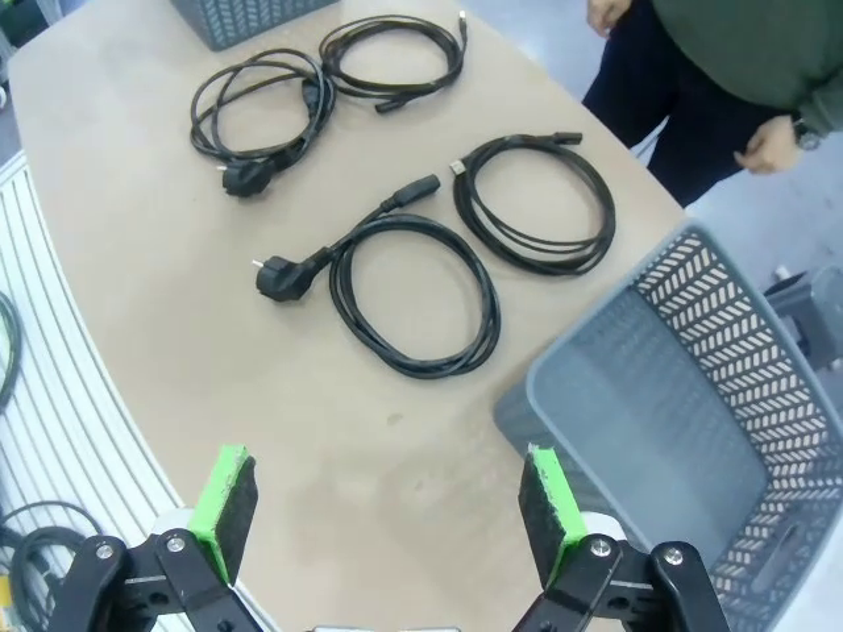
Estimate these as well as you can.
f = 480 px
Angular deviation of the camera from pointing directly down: 19 deg
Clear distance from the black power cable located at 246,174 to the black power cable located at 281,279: 7.3 cm
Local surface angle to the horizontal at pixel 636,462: 0 deg
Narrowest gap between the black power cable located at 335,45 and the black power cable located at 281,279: 10.1 cm
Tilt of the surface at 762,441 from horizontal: 87 deg
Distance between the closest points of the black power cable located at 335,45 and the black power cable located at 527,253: 8.2 cm
